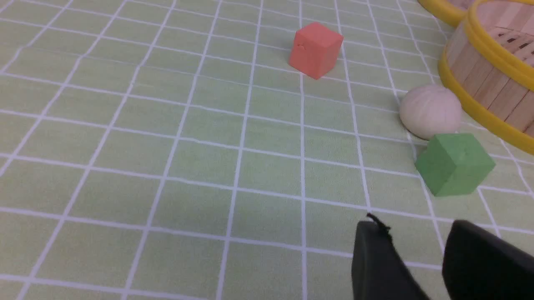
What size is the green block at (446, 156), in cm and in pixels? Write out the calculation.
True span ~ 5.2 cm
Edge pixels: (431, 138), (474, 190)
Span in the image = sqrt((474 - 431)**2 + (190 - 138)**2) = 67 px
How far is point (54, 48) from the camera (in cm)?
33.0
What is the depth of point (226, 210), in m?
0.242
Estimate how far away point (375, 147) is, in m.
0.314
